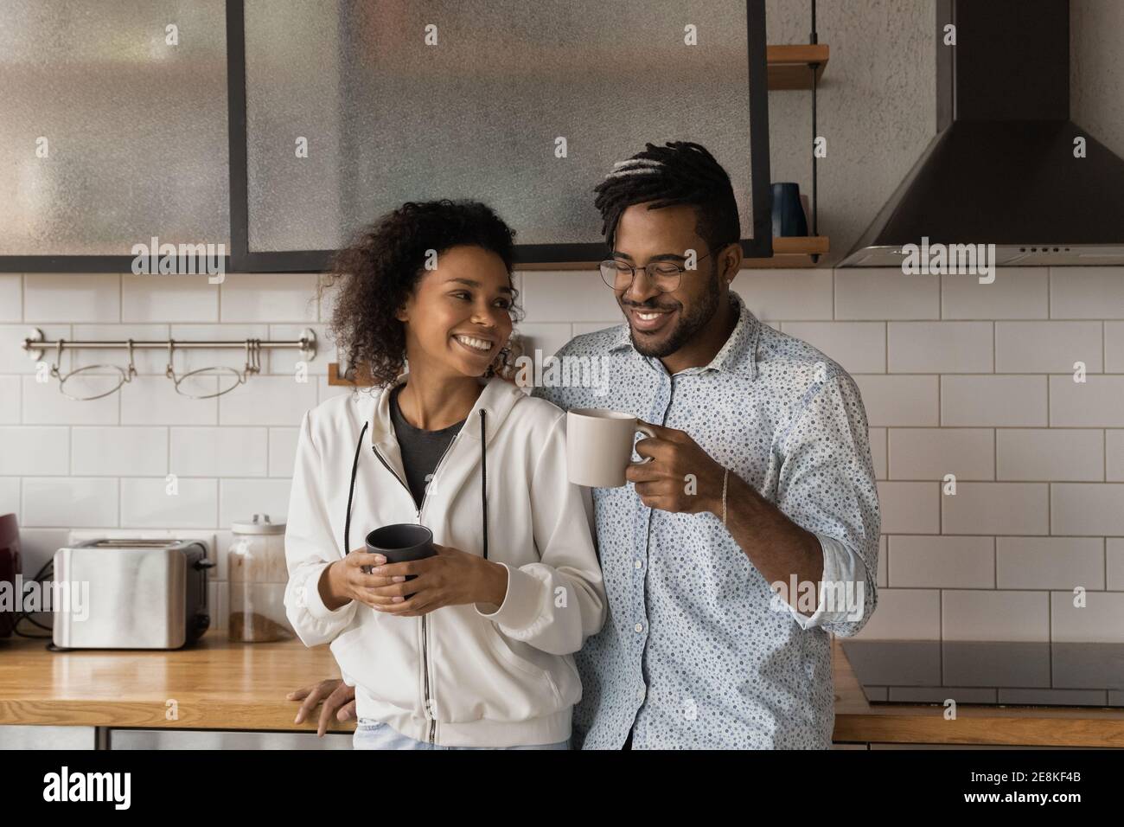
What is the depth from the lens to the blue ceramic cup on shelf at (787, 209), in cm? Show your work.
Edge pixels: (787, 182), (790, 237)
Real span parallel to the image plane ≈ 11.4 cm
Span in pixels = √((790 − 787)² + (237 − 182)²) = 55 px
Focal length ≈ 1030 px
Distance from the camera = focal length × real span ÷ span in pixels = 1030 × 11.4 ÷ 55 = 213.5 cm
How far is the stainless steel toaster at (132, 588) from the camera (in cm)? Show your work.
Edge pixels: (52, 594), (208, 594)
Real span parallel to the image plane ≈ 32.4 cm
Span in pixels = 208 − 52 = 156 px
Distance from the camera = focal length × real span ÷ span in pixels = 1030 × 32.4 ÷ 156 = 213.9 cm
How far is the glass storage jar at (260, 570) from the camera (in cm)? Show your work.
Edge pixels: (254, 515), (261, 642)
Real span parallel to the image plane ≈ 27.6 cm
Span in pixels = √((261 − 254)² + (642 − 515)²) = 127 px
Distance from the camera = focal length × real span ÷ span in pixels = 1030 × 27.6 ÷ 127 = 223.8 cm
